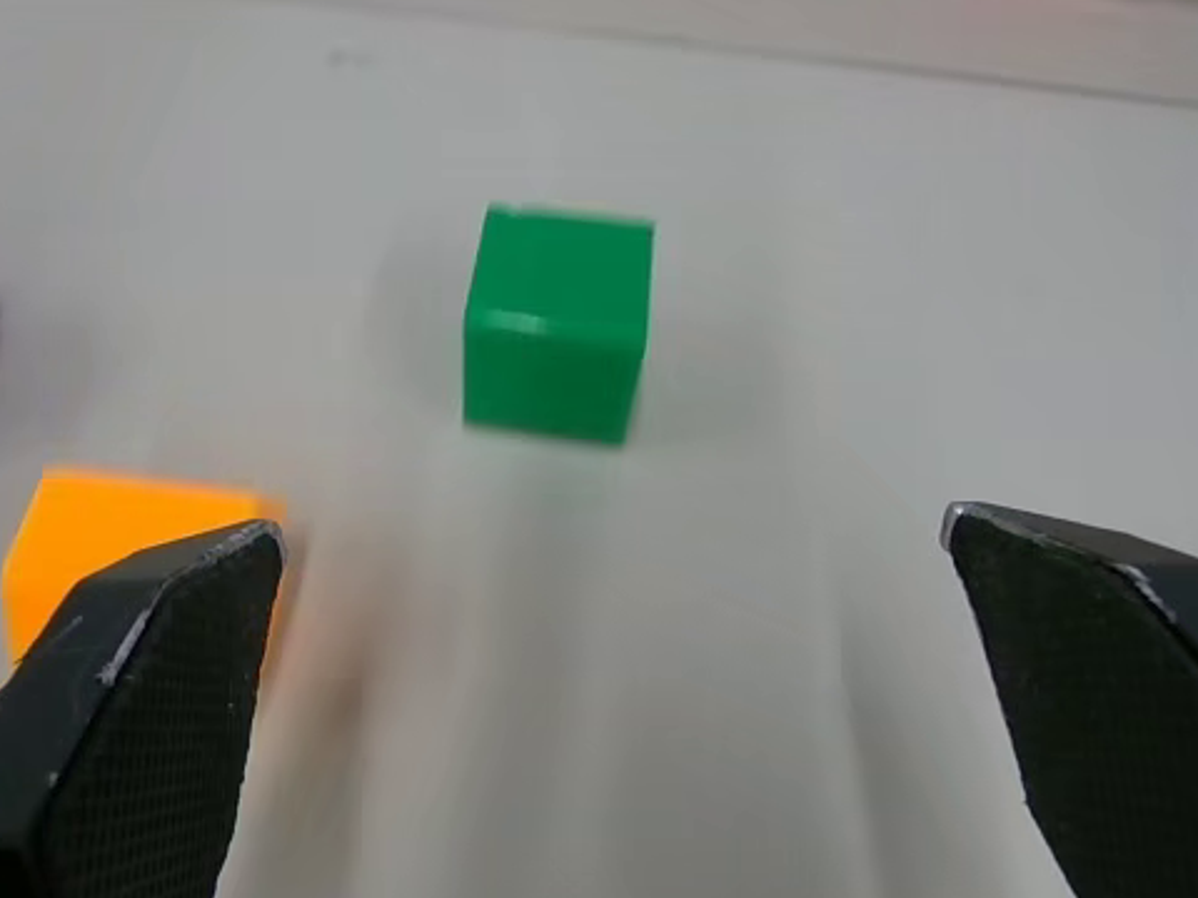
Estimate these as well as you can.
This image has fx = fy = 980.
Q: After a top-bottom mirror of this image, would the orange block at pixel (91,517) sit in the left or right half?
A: left
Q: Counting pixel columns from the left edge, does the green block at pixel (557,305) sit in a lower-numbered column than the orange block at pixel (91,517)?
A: no
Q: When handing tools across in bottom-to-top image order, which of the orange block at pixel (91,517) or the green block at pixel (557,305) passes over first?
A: the orange block
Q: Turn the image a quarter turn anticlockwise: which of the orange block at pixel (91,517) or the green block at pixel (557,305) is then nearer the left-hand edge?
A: the green block
